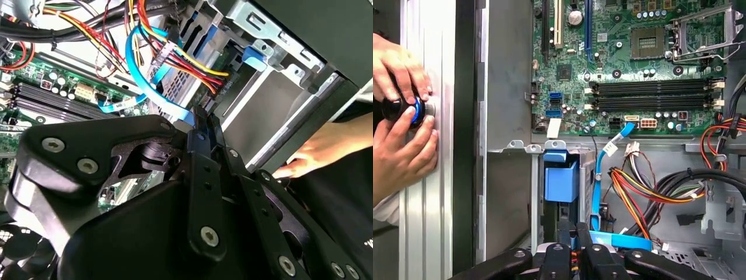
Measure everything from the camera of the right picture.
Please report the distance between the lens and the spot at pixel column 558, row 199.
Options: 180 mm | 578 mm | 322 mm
180 mm

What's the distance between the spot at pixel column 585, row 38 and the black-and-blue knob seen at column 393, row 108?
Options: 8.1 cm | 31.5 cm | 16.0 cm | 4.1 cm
31.5 cm

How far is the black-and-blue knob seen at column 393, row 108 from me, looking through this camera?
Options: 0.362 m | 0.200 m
0.362 m

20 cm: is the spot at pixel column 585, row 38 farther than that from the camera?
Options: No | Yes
Yes

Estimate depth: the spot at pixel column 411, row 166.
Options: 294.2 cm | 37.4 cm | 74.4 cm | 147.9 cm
37.4 cm

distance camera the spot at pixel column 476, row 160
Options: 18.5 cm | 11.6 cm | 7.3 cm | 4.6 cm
18.5 cm

